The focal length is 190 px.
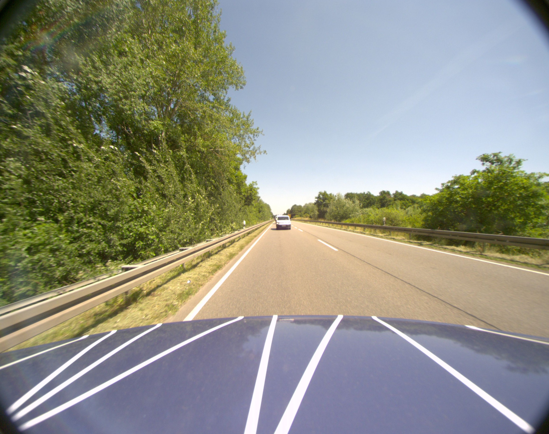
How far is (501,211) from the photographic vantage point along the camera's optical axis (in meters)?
9.42

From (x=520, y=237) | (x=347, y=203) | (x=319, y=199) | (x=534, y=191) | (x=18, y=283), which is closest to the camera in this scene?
(x=18, y=283)

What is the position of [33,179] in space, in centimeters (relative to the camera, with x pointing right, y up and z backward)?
(-707, 116, -562)

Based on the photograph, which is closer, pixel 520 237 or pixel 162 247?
pixel 162 247

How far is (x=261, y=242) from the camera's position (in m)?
12.6

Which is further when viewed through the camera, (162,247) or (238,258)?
(238,258)

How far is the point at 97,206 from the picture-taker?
6.10 meters

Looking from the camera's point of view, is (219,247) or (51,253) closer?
(51,253)

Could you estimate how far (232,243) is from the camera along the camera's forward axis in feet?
36.3

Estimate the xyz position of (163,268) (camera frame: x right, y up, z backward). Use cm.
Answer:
(-222, -98, -383)

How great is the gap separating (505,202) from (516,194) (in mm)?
576

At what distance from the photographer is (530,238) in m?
8.62

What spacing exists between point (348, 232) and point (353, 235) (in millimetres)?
2360

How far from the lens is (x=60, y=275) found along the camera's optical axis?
430 centimetres

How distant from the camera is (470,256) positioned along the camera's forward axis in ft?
23.9

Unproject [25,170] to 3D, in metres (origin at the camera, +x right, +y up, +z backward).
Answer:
(-6.97, 1.34, -5.38)

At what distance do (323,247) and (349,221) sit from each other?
26.8 m

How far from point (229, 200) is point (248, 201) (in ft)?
45.3

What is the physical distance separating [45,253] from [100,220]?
2.19 meters

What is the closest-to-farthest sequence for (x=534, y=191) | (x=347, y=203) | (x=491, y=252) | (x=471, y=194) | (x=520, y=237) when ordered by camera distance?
(x=491, y=252) < (x=534, y=191) < (x=520, y=237) < (x=471, y=194) < (x=347, y=203)

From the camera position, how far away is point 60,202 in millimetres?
5445

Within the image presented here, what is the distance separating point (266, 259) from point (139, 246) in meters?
4.35

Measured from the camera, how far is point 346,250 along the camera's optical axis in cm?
912
